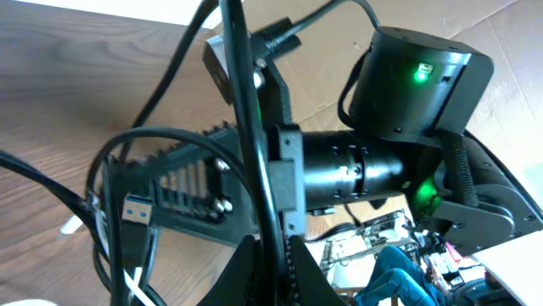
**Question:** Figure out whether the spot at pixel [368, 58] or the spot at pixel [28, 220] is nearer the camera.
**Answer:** The spot at pixel [368, 58].

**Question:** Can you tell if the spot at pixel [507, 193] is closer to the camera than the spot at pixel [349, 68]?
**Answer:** Yes.

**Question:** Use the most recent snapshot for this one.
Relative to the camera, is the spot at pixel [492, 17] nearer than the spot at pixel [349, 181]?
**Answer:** No.

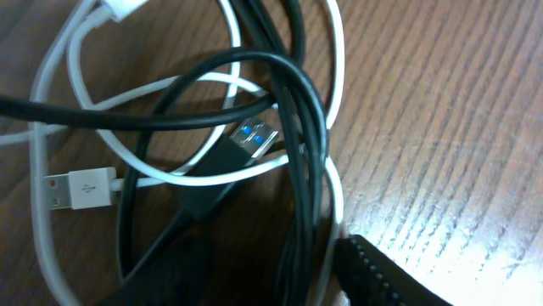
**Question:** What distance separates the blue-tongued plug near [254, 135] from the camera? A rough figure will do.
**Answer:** About 99 mm.

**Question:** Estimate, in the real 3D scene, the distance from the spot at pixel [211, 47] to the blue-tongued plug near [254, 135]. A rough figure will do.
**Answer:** About 40 mm.

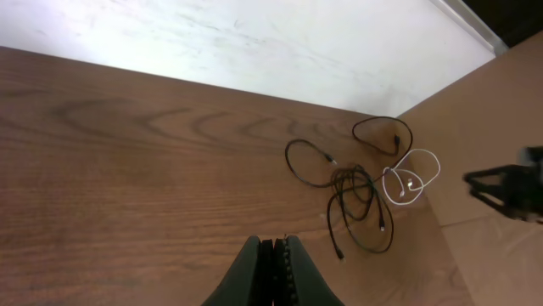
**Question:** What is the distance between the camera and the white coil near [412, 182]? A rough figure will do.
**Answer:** About 929 mm.

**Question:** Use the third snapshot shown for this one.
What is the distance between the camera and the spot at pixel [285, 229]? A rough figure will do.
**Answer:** About 540 mm.

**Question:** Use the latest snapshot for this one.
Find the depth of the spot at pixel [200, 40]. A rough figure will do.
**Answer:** About 470 mm.

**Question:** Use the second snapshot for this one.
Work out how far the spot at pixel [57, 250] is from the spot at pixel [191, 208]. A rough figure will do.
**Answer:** About 52 mm.

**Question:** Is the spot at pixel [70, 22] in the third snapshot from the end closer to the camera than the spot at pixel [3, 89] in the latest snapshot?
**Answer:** No.

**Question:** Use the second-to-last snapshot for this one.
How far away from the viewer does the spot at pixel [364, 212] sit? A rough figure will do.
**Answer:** About 102 mm.

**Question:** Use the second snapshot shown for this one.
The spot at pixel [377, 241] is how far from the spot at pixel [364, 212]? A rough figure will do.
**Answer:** About 12 mm.

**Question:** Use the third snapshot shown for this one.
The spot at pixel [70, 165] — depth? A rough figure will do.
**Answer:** About 373 mm.

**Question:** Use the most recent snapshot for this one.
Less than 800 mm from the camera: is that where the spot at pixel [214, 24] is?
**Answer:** Yes.

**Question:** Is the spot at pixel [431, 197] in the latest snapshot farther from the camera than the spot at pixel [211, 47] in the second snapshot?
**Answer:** Yes.

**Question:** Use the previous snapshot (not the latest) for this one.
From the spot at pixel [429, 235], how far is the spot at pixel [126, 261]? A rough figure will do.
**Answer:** About 109 mm.

